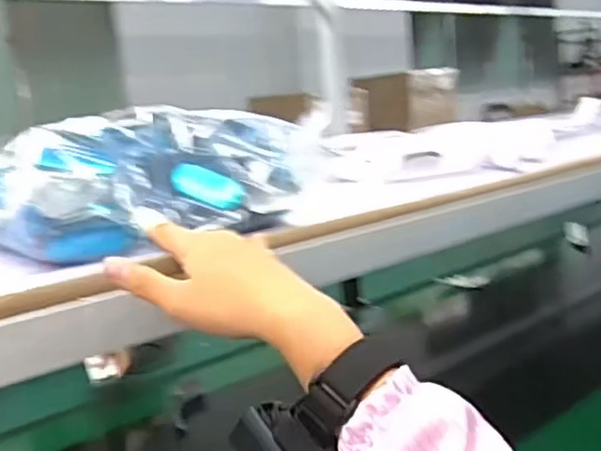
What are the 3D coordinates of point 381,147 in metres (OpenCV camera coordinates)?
(0.099, -0.096, 0.813)

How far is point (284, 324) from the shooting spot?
369 millimetres

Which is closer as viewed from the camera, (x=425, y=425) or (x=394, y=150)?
(x=425, y=425)

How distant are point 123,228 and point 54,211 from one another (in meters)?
0.05

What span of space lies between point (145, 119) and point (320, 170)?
0.918 ft

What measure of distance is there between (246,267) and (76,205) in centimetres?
13.6

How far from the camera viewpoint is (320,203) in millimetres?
813

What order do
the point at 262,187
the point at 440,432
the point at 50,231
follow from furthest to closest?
the point at 262,187
the point at 50,231
the point at 440,432

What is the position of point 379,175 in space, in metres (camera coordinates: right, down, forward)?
(0.095, -0.060, 0.800)

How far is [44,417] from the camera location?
135.3 cm

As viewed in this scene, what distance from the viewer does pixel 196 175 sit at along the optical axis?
1.748 ft

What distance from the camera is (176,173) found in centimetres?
53.1

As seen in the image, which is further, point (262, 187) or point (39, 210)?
point (262, 187)

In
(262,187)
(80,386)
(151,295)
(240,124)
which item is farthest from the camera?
(80,386)

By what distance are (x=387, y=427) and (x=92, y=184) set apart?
0.29 meters

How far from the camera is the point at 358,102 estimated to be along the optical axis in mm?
2920

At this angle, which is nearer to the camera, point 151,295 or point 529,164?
point 151,295

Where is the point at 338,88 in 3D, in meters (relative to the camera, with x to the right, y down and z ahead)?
(0.096, -0.344, 1.668)

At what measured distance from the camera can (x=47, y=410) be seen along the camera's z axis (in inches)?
53.34

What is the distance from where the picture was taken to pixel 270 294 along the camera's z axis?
1.254 ft

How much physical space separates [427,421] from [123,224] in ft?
0.84

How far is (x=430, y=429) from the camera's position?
0.32 meters

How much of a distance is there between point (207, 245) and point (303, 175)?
1.348 ft
